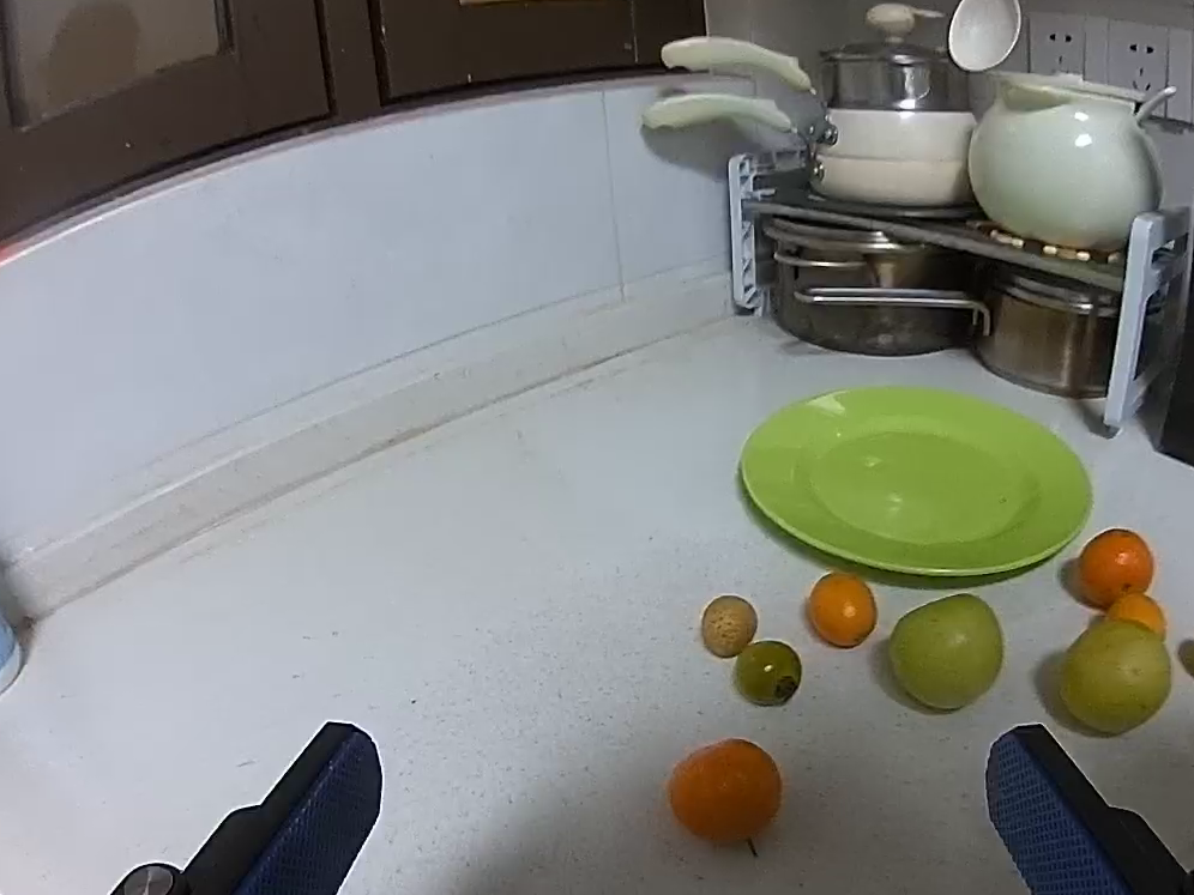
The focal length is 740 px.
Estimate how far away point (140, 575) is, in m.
0.424
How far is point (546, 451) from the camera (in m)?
0.521
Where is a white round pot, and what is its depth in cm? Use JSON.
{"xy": [1061, 152], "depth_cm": 41.4}
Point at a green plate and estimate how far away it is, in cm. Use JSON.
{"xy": [928, 482], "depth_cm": 44.4}
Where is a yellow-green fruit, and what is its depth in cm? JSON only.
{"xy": [1114, 677], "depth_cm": 25.7}
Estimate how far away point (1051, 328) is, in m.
0.524
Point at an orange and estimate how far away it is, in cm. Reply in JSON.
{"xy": [728, 791], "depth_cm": 24.2}
